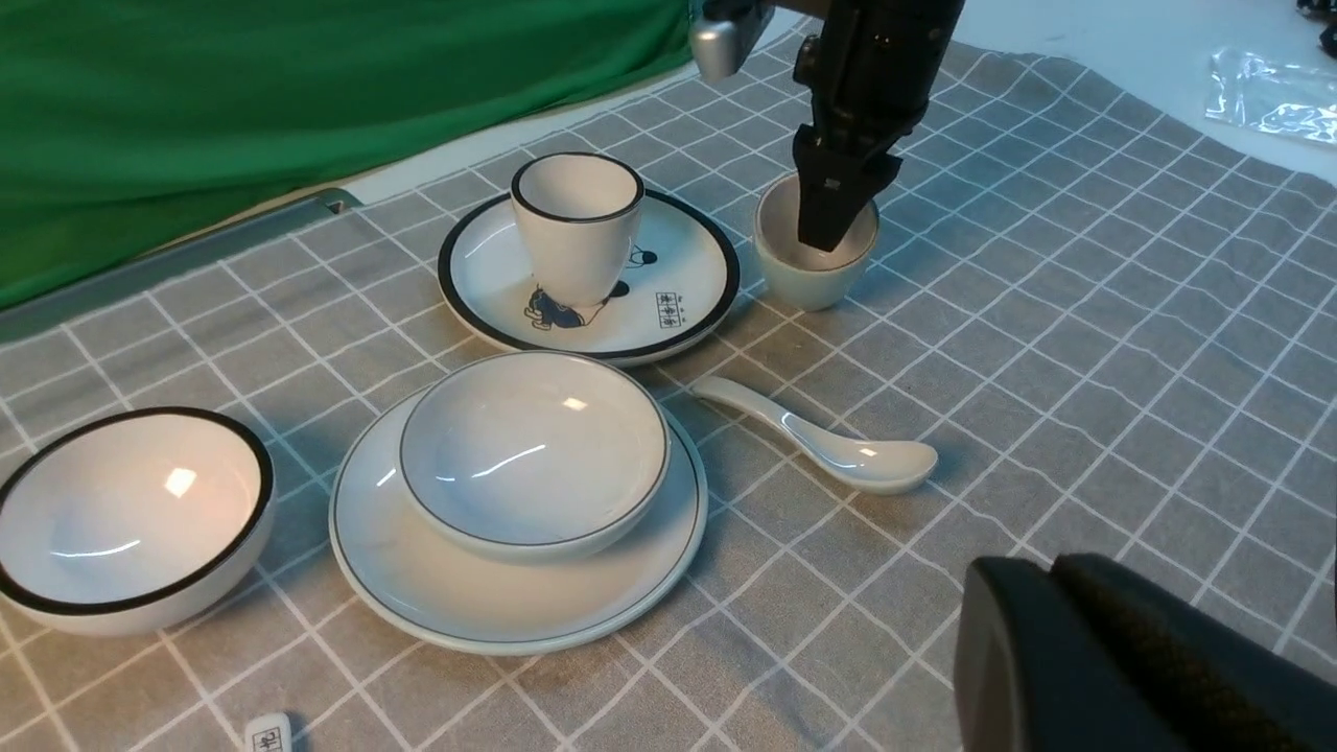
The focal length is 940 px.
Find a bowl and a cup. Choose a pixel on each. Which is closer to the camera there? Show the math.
Bowl: pixel (536, 431), depth: about 48.4 cm
Cup: pixel (578, 191), depth: about 56.9 cm
Depths: 48.4 < 56.9
Closer to the camera: bowl
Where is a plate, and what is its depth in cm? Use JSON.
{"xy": [675, 290], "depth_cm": 60.9}
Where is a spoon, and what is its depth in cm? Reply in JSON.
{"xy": [880, 468], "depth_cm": 50.1}
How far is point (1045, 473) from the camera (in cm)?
52.3
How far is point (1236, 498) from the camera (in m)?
0.517
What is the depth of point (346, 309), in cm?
57.8
